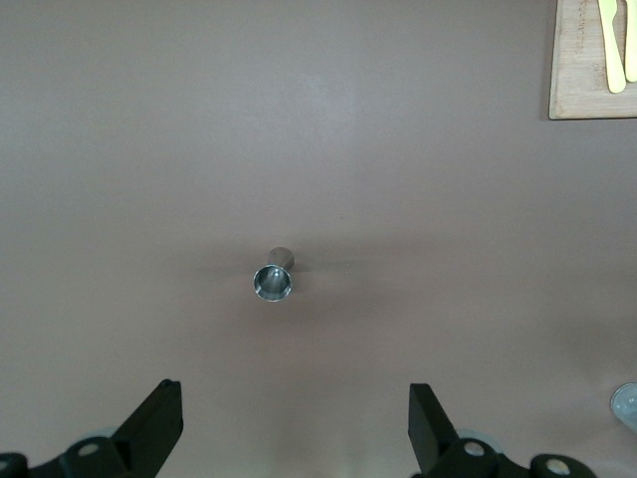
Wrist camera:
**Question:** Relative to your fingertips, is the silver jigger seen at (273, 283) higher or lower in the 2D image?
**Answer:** Higher

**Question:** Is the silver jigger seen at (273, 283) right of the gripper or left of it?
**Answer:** left

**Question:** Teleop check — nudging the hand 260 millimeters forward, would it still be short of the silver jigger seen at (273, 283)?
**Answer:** Yes

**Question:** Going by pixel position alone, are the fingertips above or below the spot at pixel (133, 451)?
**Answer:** Above

